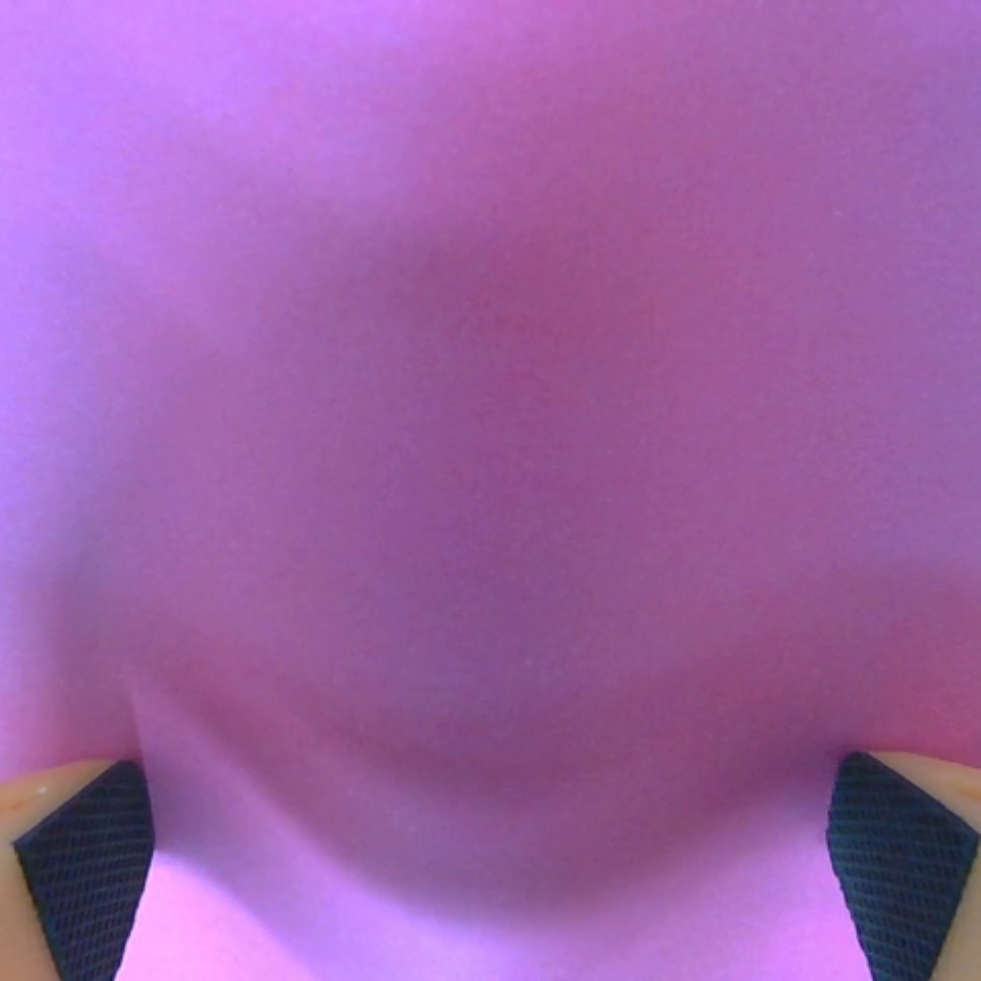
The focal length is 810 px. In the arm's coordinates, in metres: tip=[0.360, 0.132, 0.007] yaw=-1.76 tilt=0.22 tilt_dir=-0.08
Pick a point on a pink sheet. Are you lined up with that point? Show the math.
Pink sheet: pixel (487, 434)
Spot straight below the gripper: (489, 797)
Offset right in the image ≈ 0.000 m
Offset up in the image ≈ 0.043 m
Image right, in the arm's axes = (cos(yaw), sin(yaw)) = (cos(-1.76), sin(-1.76)) = (-0.188, -0.982)
Image up, in the arm's axes = (-sin(yaw), cos(yaw)) = (0.982, -0.188)
Move = offset right · image right + offset up · image up = 0.000 · (-0.188, -0.982) + 0.043 · (0.982, -0.188) = (0.042, -0.008) m
Goal = tip + move = (0.360, 0.132) + (0.042, -0.008) = (0.402, 0.124) m
Length of the move = √(0.042² + (-0.008)²) = 0.043 m
Lined up (within 0.02 m)? 0.043 ≥ 0.02, so no
